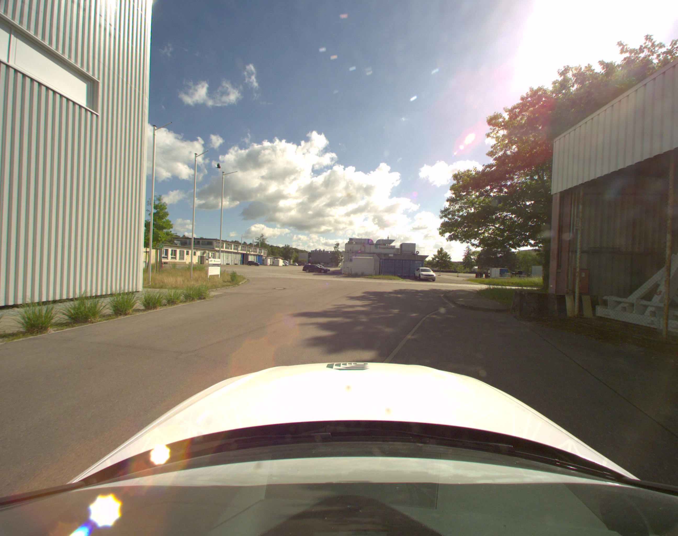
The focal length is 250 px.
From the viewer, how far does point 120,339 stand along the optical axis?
4.47 meters

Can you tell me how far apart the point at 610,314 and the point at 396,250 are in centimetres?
3589

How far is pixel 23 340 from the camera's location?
4.23 metres

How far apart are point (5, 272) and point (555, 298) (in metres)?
14.4

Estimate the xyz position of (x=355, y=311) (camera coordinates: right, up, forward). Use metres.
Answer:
(0.36, -1.41, 8.13)

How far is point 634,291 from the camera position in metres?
6.79

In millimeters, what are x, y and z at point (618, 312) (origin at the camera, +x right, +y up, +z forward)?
(7429, -1226, 6858)

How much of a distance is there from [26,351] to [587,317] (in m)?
12.3

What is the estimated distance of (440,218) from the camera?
744 inches

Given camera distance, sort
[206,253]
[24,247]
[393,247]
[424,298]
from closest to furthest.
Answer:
[24,247], [424,298], [393,247], [206,253]

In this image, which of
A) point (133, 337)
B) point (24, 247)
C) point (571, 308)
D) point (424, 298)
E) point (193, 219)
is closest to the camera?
point (133, 337)

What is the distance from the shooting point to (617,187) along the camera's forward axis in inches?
316

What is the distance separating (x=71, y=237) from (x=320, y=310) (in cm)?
736

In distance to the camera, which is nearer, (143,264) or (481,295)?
(143,264)

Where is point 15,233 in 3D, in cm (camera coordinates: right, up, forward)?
(-781, 78, 602)

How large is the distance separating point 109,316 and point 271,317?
3.65 m

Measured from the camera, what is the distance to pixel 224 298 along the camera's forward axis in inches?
374

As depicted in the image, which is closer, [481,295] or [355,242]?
[481,295]

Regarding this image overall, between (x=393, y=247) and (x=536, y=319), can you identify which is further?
(x=393, y=247)

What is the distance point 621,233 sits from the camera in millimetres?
8059

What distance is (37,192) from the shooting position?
20.9 ft

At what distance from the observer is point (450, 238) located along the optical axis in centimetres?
1915

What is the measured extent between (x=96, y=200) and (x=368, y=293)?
419 inches
